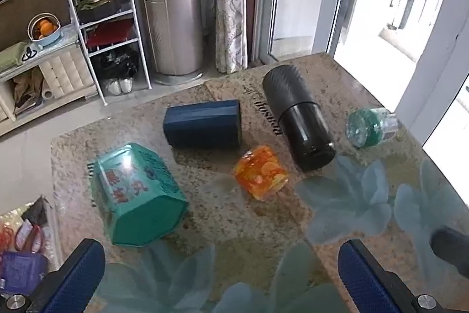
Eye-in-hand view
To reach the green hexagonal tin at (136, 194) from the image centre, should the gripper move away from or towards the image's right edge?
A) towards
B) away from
B
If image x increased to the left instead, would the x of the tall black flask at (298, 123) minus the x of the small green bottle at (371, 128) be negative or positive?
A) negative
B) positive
B
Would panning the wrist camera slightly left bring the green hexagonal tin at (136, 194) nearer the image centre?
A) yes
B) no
A
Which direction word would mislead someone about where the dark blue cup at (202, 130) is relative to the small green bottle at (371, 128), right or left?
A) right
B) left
A
